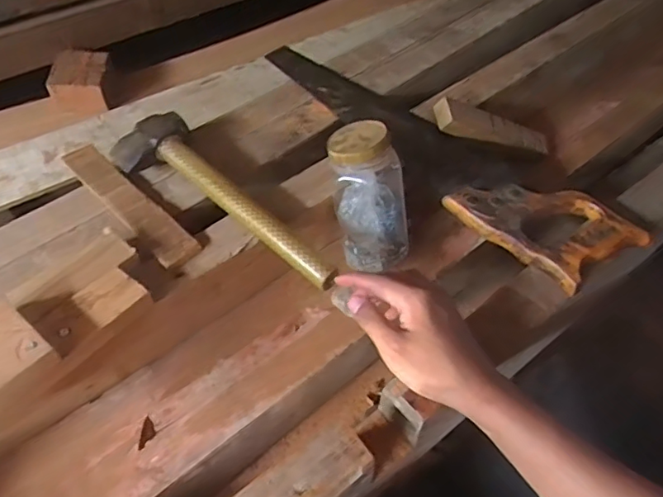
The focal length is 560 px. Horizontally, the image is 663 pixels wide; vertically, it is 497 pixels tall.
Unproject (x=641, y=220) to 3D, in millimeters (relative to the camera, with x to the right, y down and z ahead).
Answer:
(351, -32, 622)

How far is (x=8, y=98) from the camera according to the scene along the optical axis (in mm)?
975

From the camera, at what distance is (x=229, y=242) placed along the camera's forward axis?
1.928 feet

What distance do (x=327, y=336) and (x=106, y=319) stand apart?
0.214 m

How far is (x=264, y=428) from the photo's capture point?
1.766 ft

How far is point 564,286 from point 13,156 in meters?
0.769

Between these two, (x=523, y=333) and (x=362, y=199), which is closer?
(x=523, y=333)

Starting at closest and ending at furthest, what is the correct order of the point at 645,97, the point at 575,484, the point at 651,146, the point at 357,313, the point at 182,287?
the point at 575,484, the point at 357,313, the point at 182,287, the point at 645,97, the point at 651,146

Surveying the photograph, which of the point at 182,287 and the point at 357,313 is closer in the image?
the point at 357,313

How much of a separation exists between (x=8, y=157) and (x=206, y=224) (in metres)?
0.422

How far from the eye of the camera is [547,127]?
80.3cm

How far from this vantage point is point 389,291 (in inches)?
18.98

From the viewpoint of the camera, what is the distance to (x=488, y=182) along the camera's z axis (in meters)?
0.625

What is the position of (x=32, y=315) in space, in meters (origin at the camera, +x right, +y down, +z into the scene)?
(-0.256, 0.058, 0.497)

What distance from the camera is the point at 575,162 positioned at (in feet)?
2.579

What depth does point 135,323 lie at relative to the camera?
21.14 inches

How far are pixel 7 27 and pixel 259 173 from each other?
22.23 inches

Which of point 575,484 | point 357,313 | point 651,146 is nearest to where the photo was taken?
point 575,484

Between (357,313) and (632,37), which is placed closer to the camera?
(357,313)

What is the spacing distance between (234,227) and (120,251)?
11.2cm

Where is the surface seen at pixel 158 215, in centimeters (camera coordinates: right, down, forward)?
(-18.1, -3.4, 60.0)

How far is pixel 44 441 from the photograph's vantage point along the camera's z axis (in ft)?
1.786

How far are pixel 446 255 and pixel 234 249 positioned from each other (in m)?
0.242
